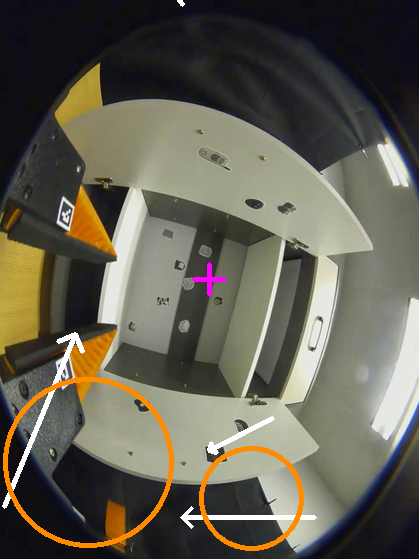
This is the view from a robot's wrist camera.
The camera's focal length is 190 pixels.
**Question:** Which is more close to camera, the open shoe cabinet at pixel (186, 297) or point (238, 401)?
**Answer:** point (238, 401)

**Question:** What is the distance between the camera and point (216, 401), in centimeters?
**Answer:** about 37.8 cm

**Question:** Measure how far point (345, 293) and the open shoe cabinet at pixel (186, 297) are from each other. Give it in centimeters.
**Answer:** about 173.8 cm

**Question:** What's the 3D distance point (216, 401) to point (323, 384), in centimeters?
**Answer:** about 142.4 cm

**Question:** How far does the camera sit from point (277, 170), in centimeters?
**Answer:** about 21.9 cm

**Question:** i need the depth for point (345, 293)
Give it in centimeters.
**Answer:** about 134.8 cm

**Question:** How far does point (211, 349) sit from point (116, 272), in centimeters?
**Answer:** about 49.0 cm

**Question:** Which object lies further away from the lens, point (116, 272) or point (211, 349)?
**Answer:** point (211, 349)

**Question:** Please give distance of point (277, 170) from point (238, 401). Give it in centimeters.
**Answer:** about 49.8 cm

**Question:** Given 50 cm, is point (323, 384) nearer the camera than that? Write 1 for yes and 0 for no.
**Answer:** 0

